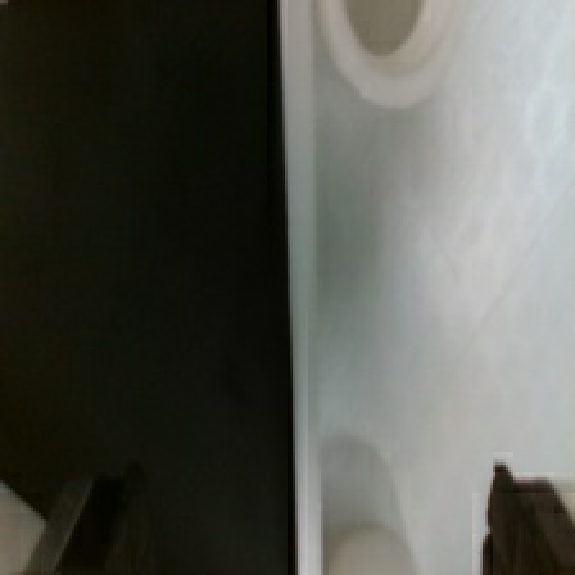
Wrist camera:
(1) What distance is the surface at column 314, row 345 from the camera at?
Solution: Approx. 4.8 inches.
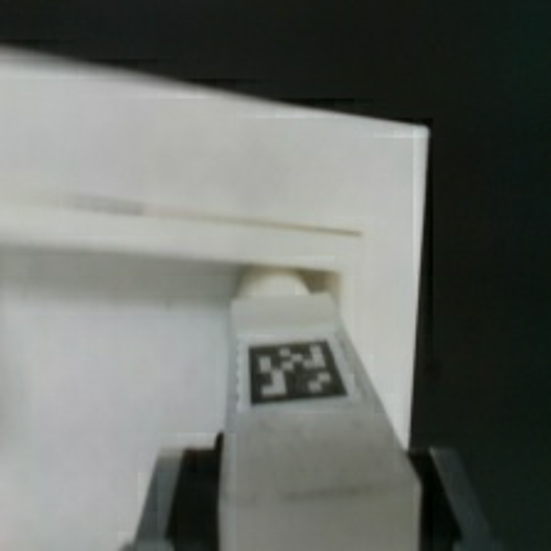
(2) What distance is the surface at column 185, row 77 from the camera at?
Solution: Approx. 5.5 inches.
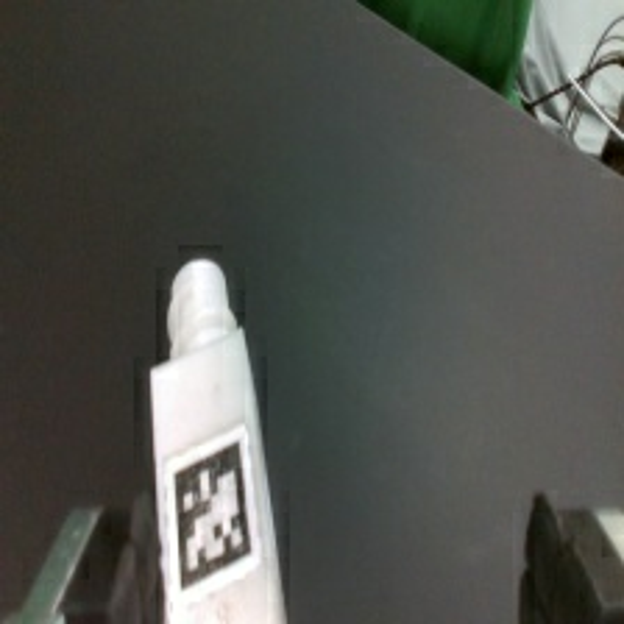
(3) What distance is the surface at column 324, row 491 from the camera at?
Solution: Approx. 6.1 inches.
